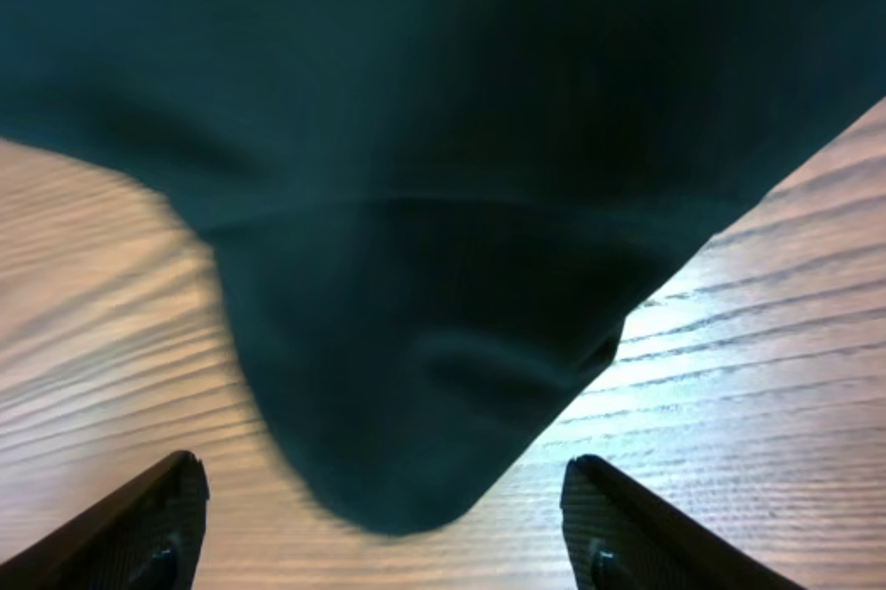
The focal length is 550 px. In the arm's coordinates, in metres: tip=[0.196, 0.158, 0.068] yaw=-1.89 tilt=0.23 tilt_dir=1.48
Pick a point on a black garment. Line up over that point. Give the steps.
Black garment: at (453, 155)
Going straight down, the gripper lands at: (442, 282)
Error right in the picture ≈ 0.001 m
Error up in the picture ≈ 0.037 m
Picture right, in the arm's axes = (cos(yaw), sin(yaw)) = (cos(-1.89), sin(-1.89)) = (-0.314, -0.949)
Picture up, in the arm's axes = (-sin(yaw), cos(yaw)) = (0.949, -0.314)
Move = error right * picture right + error up * picture up = 0.001 * (-0.314, -0.949) + 0.037 * (0.949, -0.314) = (0.035, -0.013) m
Goal = tip + move = (0.196, 0.158) + (0.035, -0.013) = (0.231, 0.145) m
Length of the move = sqrt(0.035^2 + (-0.013)^2) = 0.037 m
Already lined up (within 0.02 m)? 0.037 >= 0.02, so no
